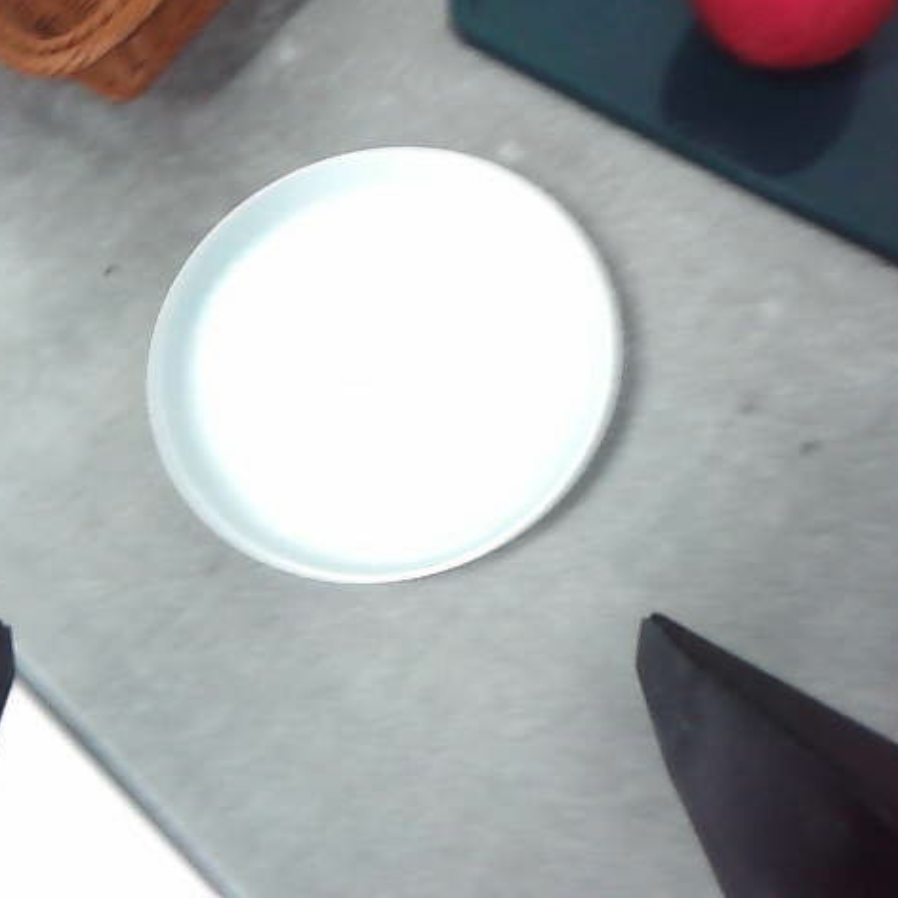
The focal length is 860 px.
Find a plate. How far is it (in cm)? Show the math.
Pixel: (384, 363)
Edge pixels: (147, 365), (622, 365)
Size in the image = 622 - 147 = 475 px
True size ≈ 19.0 cm
Distance from the camera = focal length * true size / size in the image = 860 * 19.0 / 475 = 34.4 cm
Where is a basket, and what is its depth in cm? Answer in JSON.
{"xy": [92, 23], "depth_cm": 37.3}
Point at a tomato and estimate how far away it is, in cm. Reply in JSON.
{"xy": [794, 20], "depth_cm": 31.5}
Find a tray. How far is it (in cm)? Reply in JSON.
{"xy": [693, 98], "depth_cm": 35.6}
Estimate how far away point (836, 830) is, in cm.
8.2
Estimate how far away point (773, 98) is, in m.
0.348
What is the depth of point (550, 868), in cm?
28.6
